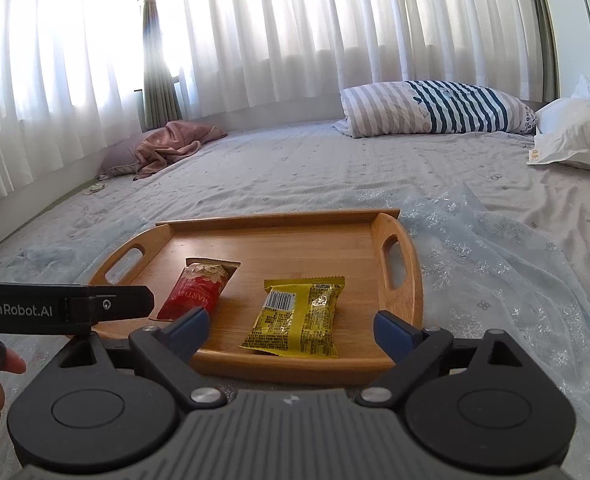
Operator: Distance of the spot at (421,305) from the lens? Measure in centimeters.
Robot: 20.8 centimeters
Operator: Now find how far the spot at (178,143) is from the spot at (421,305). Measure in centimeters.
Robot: 130.6 centimeters
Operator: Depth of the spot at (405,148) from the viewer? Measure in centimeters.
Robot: 80.2 centimeters
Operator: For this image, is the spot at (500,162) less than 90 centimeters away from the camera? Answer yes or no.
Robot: Yes
